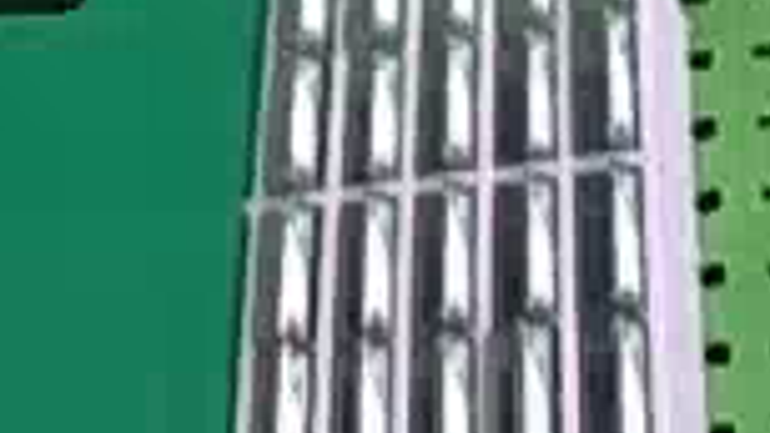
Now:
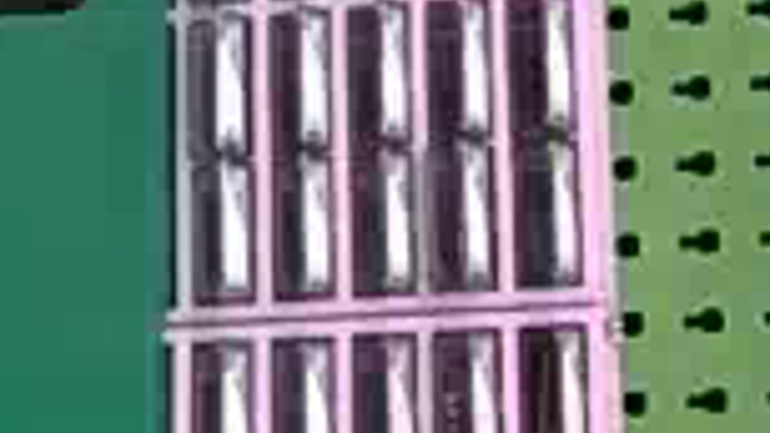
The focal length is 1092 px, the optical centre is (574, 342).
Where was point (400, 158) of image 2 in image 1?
[461, 343]
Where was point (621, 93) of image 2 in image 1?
[714, 275]
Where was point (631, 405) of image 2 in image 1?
out of view
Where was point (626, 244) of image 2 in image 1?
out of view
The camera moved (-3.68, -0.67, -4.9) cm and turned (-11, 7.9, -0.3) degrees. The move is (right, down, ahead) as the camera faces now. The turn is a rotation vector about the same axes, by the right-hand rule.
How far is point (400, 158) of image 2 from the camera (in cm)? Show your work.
In image 1: (461, 343)
Lens distortion: small
Without the rotation = (461, 343) rotated by (11, -7.9, 0.3) degrees = (302, 127)
Disparity in x = 302 − 400 = -98 px
Pixels from centre = 302 − 574 = -272 px
Depth = (focal length × move right − pixels from centre × move ahead) / disparity = (1092 × (-3.68) − (-272) × (-4.9)) / (-98) = (-4018.56 − 1332.8) / (-98) = -5351.36 / (-98) = 54.6 cm
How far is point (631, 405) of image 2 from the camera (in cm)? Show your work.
In image 1: out of view, so can't triangulate
Estimated depth ≈ 69.3 cm
